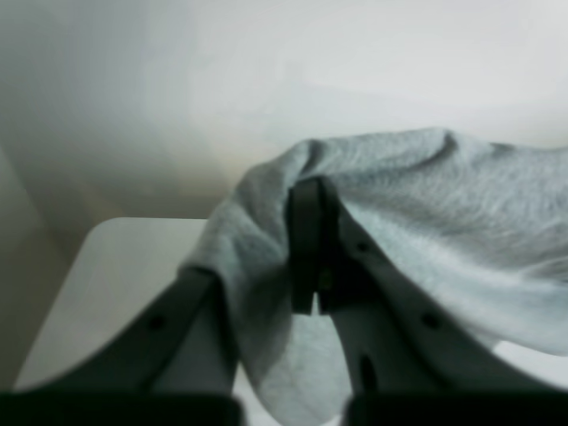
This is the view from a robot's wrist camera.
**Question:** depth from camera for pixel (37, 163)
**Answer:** 58.8 cm

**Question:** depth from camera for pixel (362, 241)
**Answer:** 9.3 cm

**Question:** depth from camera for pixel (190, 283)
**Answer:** 8.1 cm

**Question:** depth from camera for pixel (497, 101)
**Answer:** 48.0 cm

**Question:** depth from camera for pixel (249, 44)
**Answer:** 45.5 cm

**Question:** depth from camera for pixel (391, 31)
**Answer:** 42.9 cm

